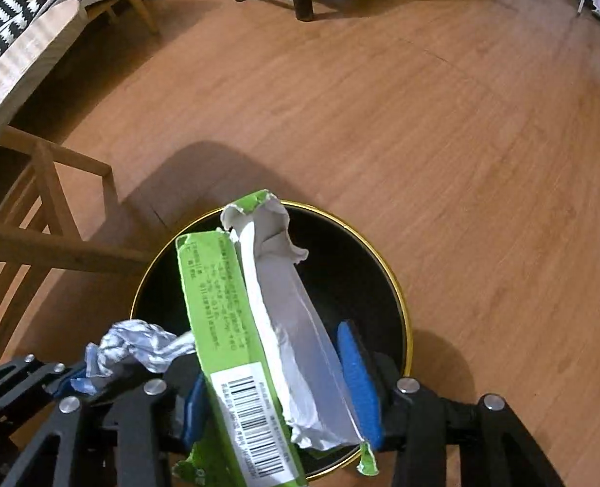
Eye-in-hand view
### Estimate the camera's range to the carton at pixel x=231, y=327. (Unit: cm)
About 8.9 centimeters.

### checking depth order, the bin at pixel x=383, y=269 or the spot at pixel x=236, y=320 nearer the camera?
The spot at pixel x=236, y=320.

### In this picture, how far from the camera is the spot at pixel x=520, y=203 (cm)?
About 47.6 centimeters.

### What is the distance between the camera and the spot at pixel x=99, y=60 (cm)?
About 90.9 centimeters.

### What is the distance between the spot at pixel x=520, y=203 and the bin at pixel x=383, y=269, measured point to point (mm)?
About 471 millimeters.

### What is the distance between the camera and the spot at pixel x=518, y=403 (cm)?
About 36.3 centimeters.

